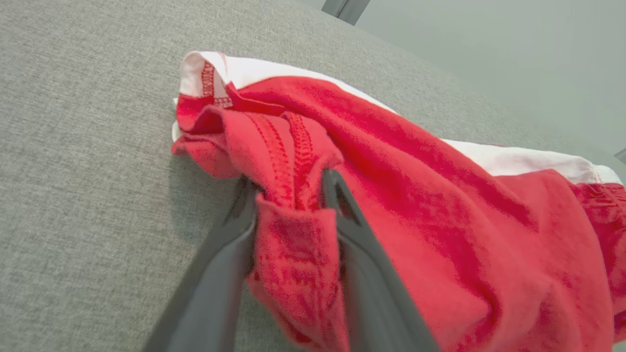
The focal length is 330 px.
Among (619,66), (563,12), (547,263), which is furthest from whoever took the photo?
(619,66)

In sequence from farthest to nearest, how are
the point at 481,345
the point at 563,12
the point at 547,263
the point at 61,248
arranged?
the point at 563,12, the point at 547,263, the point at 481,345, the point at 61,248

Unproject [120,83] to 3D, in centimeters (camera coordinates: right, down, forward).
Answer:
(-9.8, -4.7, 15.6)

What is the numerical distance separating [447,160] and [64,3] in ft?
0.763

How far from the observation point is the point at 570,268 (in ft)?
0.610

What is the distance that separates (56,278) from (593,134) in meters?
1.221

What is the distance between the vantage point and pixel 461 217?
5.62 inches

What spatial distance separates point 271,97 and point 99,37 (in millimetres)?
113

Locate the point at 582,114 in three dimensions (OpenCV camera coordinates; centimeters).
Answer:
(70.2, -16.1, 89.5)

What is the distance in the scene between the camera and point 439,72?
0.380 metres

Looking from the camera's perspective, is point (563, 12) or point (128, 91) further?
point (563, 12)

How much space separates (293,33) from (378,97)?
8.8 centimetres

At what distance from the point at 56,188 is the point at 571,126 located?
3.733 feet

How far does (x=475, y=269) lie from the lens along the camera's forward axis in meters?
0.139

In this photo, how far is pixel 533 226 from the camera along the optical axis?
0.639 feet

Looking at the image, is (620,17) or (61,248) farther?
(620,17)

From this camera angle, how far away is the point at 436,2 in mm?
631

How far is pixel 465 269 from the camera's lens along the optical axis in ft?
0.461

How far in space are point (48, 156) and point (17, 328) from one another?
2.56 inches

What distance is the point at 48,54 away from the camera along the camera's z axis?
0.481 ft

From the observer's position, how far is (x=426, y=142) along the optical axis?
0.557ft

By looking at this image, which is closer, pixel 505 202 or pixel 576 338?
pixel 576 338

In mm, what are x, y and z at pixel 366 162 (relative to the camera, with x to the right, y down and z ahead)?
(23, -6, 146)
